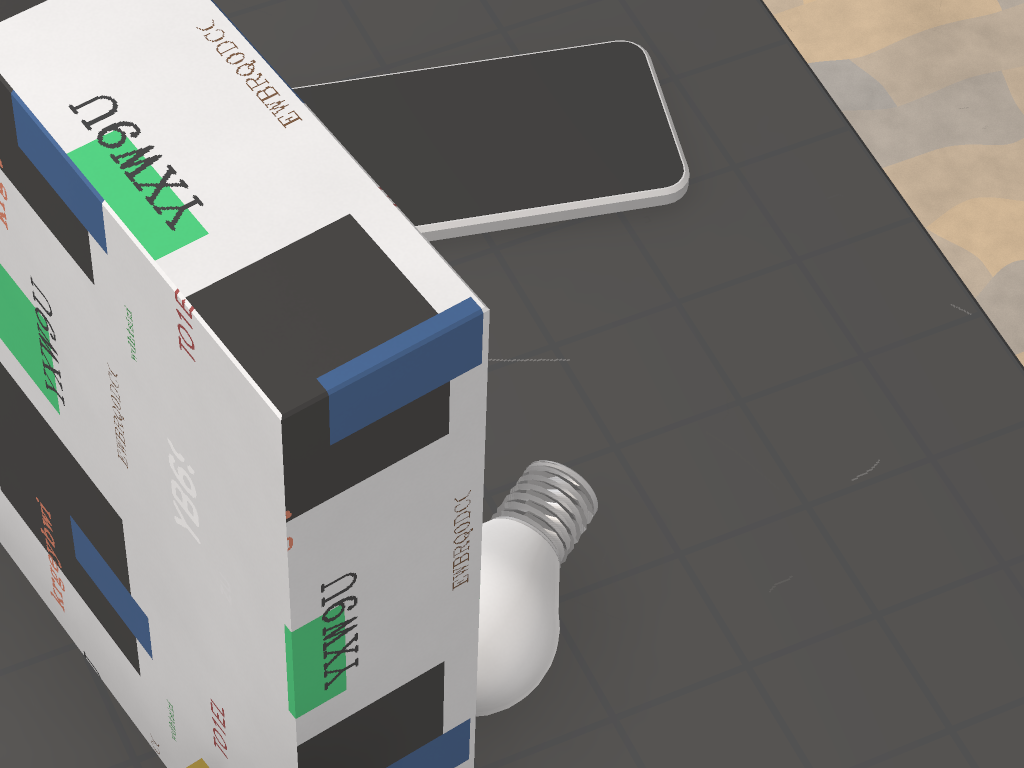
pixel (x=53, y=721) z-depth (millimetres): 957
pixel (x=417, y=617) camera depth (millimetres): 813
measured depth of pixel (x=796, y=366) (millimetres): 1046
